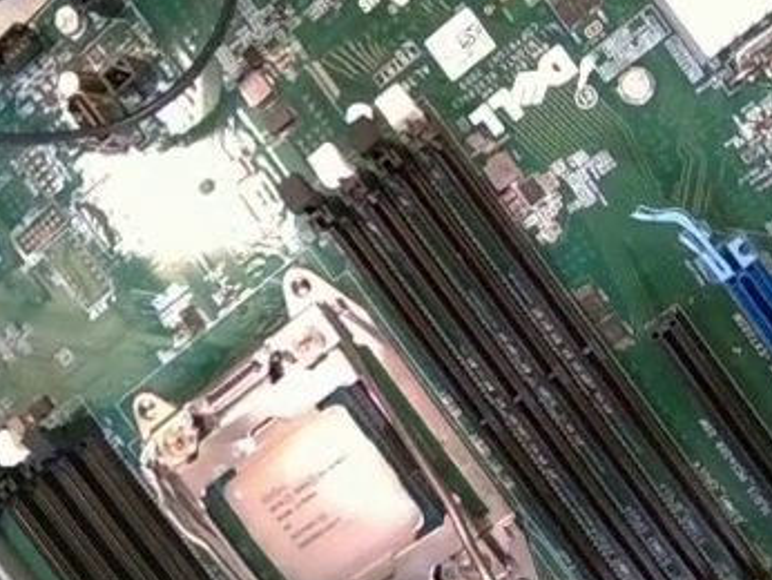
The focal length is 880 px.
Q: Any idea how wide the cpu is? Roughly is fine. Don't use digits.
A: two inches
